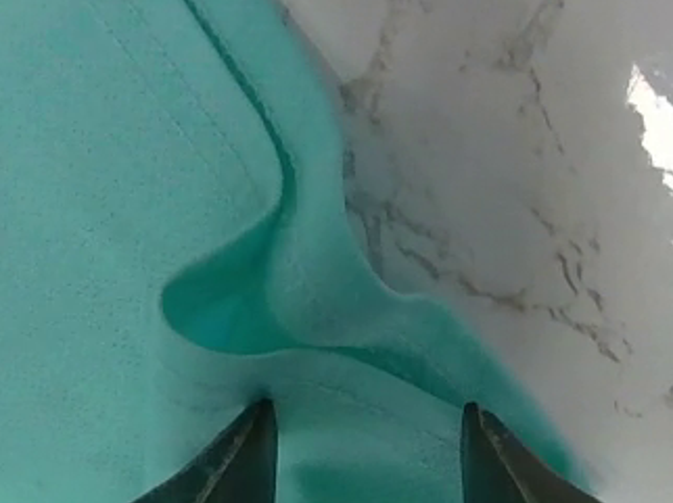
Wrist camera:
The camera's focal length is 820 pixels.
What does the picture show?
It shows a folded teal cloth on a shiny marbled surface, with two dark gripper tips at the bottom edge.

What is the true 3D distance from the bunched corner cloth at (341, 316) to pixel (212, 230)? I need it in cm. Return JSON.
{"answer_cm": 2.9}

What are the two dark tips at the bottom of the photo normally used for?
Gripping and picking things up

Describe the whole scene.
A teal piece of fabric with stitched lines near its edge lies on a pale, glossy, marble-patterned surface, with a raised fold along one side. Two dark gripper fingertips reach in from the bottom of the view. A bright patch of reflected light shows on the surface at the right.

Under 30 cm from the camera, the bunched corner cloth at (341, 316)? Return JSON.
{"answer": true}

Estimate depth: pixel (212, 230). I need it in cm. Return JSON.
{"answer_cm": 15.2}

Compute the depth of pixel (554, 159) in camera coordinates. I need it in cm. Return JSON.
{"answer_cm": 13.6}

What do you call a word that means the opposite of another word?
An antonym

